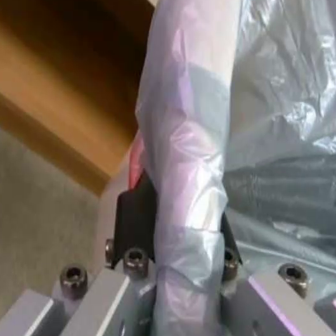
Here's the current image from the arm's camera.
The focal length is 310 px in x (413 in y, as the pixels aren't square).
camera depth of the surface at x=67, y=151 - 45 cm
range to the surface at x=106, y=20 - 61 cm
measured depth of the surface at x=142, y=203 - 12 cm
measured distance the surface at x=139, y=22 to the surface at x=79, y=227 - 34 cm
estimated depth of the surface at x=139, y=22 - 64 cm
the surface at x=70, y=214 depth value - 48 cm
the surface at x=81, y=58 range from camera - 52 cm
